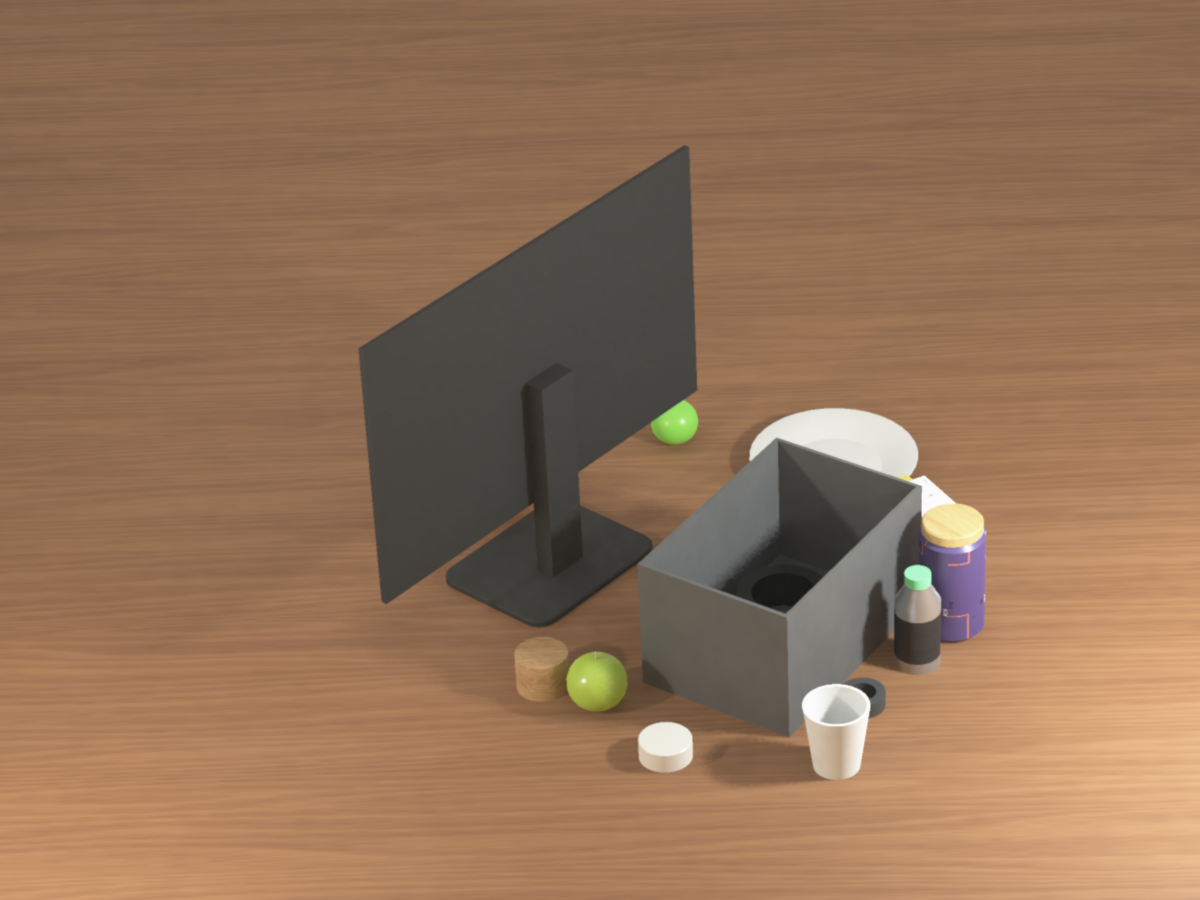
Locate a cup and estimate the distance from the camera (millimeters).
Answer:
(836, 729), 4239 millimeters

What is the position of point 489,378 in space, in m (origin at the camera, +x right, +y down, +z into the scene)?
(-0.128, -0.083, 4.425)

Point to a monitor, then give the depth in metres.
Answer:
[532,402], 4.489 metres

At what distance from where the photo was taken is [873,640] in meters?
4.48

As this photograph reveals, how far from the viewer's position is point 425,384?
433.6cm

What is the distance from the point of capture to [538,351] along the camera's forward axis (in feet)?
14.70

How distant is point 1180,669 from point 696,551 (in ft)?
1.89

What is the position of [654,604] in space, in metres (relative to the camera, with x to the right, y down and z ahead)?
(0.062, 0.177, 4.378)

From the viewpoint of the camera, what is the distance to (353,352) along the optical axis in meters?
5.08

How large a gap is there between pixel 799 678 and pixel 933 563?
227 mm

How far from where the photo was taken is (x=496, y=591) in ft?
15.09

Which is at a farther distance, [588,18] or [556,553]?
[588,18]

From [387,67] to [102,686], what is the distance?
152.5cm

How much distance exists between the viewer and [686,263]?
4.65 metres

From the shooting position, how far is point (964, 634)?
4.48 meters

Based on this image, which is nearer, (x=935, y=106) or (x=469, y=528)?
(x=469, y=528)

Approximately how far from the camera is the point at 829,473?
4535 millimetres

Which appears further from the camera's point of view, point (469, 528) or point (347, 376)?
point (347, 376)

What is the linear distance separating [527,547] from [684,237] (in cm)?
42.4
